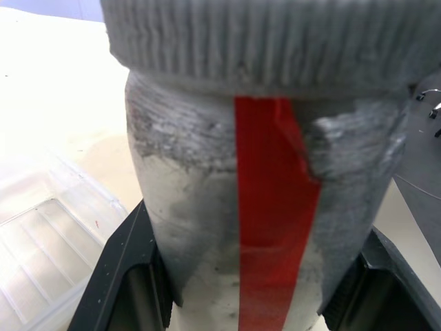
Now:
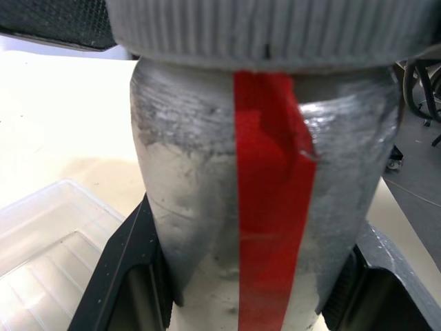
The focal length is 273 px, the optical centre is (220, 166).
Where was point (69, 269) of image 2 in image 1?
[42, 237]
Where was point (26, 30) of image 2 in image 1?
moved
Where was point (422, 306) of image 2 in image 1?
on the gripper
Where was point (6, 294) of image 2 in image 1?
out of view
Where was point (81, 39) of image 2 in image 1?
moved
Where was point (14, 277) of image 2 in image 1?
out of view
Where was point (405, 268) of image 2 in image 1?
on the gripper
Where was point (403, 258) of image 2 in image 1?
on the gripper
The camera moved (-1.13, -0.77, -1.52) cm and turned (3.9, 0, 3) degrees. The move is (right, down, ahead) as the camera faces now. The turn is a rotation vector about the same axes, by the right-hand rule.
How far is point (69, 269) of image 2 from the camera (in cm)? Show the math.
Same point in image 1: (42, 237)
Lens distortion: small
Corrected for the turn = (42, 237) rotated by (-3.9, 0, -3) degrees = (43, 267)
Parallax in x = 43 - 69 = -26 px
Pixels from centre = 43 - 220 = -177 px
Depth = (focal length * move right - pixels from centre * move ahead) / parallax = (273 * (-1.13) - (-177) * (-1.52)) / (-26) = (-308.49 - 269.04) / (-26) = -577.53 / (-26) = 22.2 cm
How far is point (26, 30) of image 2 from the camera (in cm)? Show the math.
Same point in image 1: it moved, so can't triangulate
Depth ~ 6.1 cm
